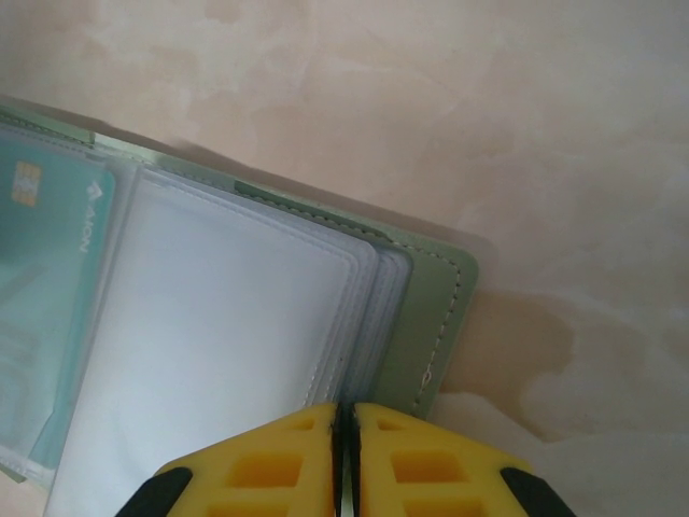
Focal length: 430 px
Input: What is the depth value of point (479, 437) in mm? Return JSON.
Output: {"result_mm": 91}
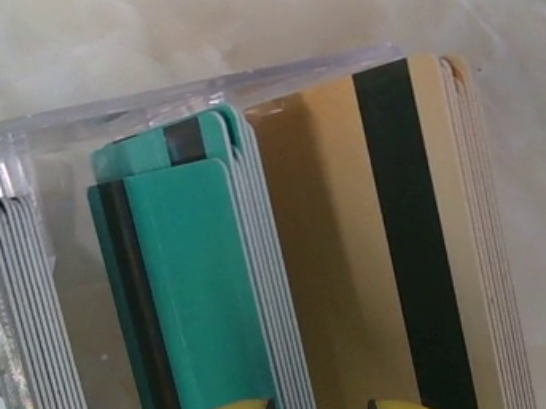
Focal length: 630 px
Input: What is the depth value of point (374, 19) in mm? Return JSON.
Output: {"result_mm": 177}
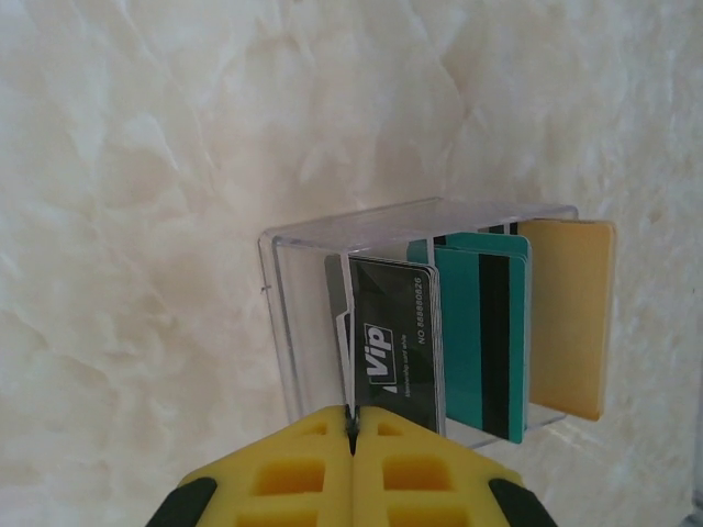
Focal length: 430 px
Input: What is the depth value of point (38, 161) in mm? Return JSON.
Output: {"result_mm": 142}
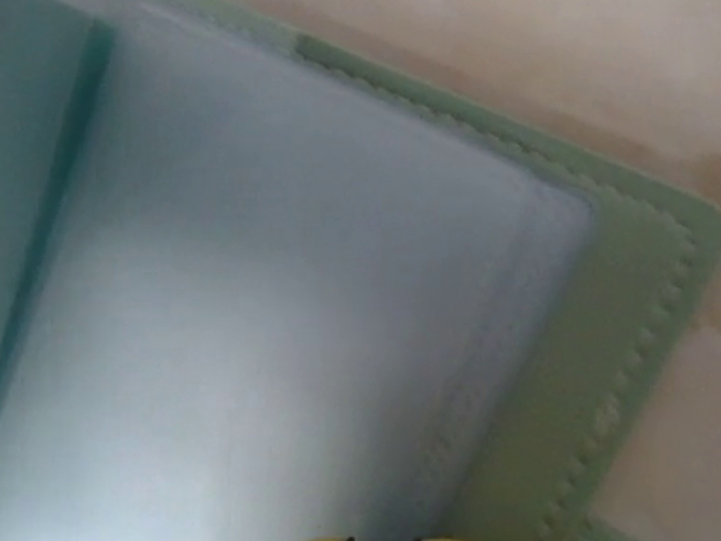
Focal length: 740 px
Input: What is the depth value of point (320, 357) in mm? Return JSON.
Output: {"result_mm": 94}
